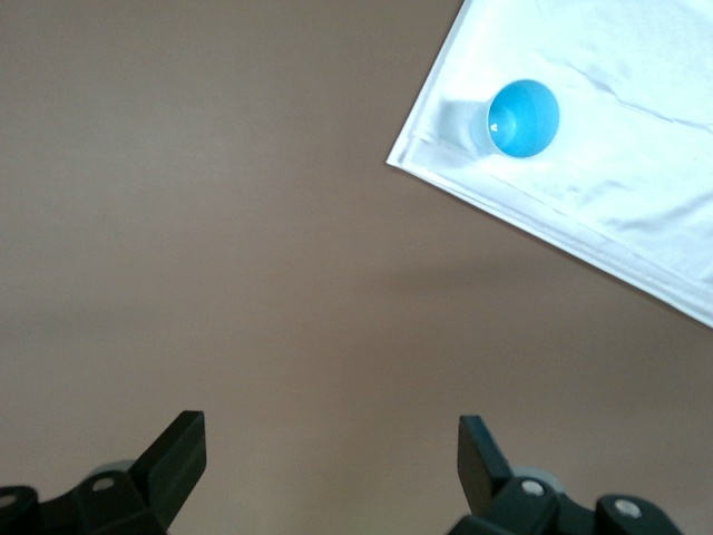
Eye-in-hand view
(1) Is the surface at (x=459, y=74) nearer the camera than the surface at (x=555, y=350) is? Answer yes or no.
Solution: Yes
(2) What's the depth of the cup @ (x=524, y=117) in this frame?
Solution: 483 millimeters
(3) What's the depth to the surface at (x=76, y=469)?
Solution: 578 millimeters
(4) Find the distance between the cup @ (x=524, y=117) and the surface at (x=241, y=439).
Solution: 538 millimeters
(5) Quick one: depth of the surface at (x=381, y=205)?
Solution: 523 millimeters
